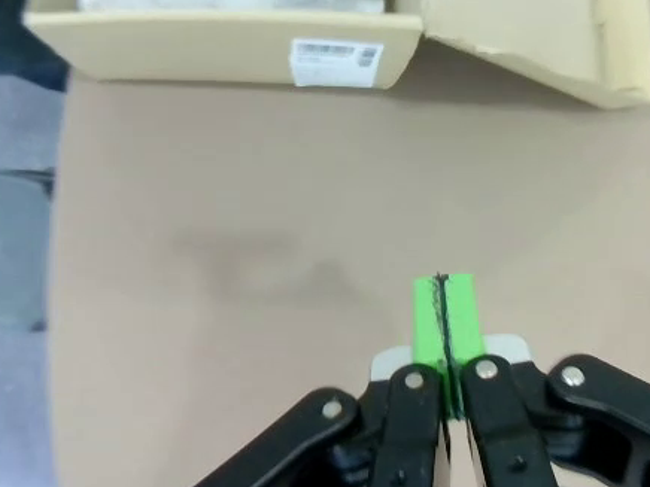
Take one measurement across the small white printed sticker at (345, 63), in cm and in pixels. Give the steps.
Physical size ≈ 5.2 cm
Edge pixels: (289, 63), (379, 63)
Apparent size = 379 − 289 = 90 px
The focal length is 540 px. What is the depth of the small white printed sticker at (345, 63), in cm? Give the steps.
Depth = focal length × physical size ÷ apparent size = 540 × 5.2 ÷ 90 = 31.2 cm
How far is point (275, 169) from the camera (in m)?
0.37
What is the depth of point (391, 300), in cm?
36.6
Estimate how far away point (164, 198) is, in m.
0.35
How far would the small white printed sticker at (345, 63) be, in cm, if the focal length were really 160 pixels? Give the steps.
Depth = focal length × physical size ÷ apparent size = 160 × 5.2 ÷ 90 = 9.2 cm
